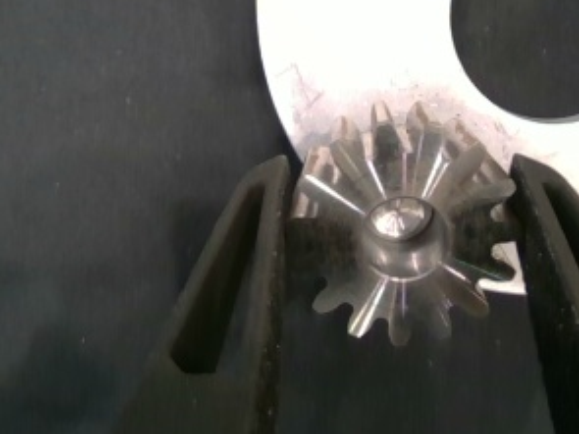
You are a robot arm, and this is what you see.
- the surface at 79,411/the surface at 348,289 farther from lens: surface at 79,411
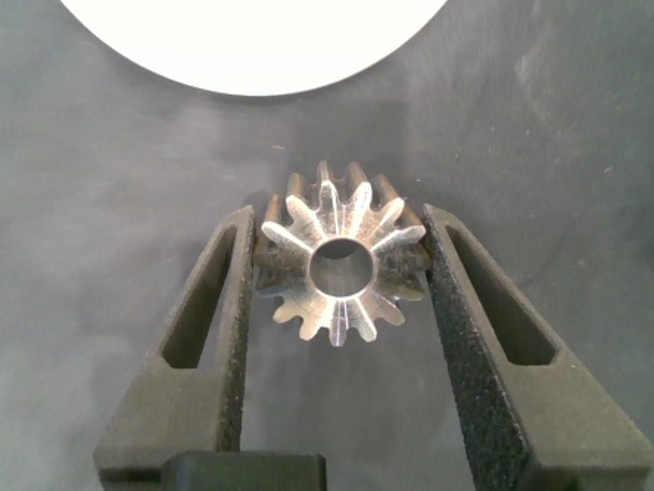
- the surface at 12,89/the surface at 186,434 farther from lens: surface at 12,89
